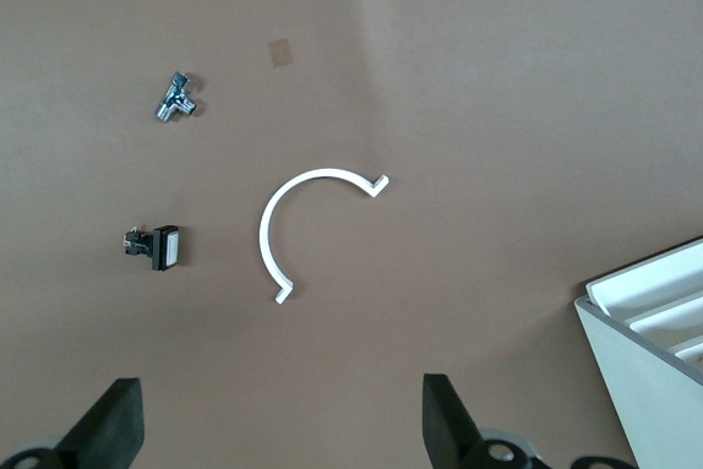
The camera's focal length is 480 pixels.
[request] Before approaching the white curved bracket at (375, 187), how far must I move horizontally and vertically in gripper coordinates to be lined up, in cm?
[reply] Right 8.0 cm, up 4.9 cm
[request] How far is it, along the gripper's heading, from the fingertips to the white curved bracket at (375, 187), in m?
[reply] 0.394 m
